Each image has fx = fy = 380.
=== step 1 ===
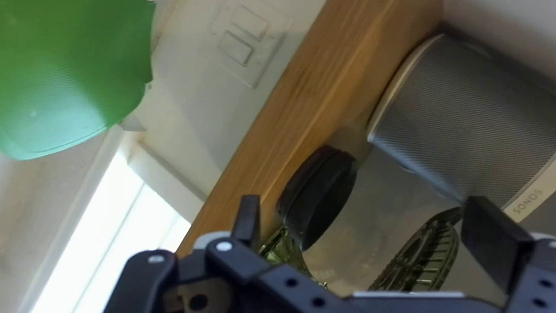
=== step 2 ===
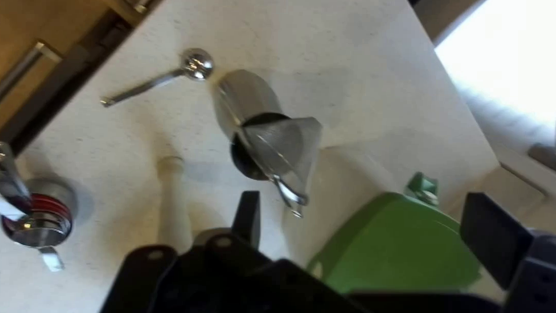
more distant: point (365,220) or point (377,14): point (377,14)
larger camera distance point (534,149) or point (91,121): point (534,149)
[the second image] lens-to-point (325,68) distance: 21.9 inches
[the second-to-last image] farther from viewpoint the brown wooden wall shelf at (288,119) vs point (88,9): point (88,9)
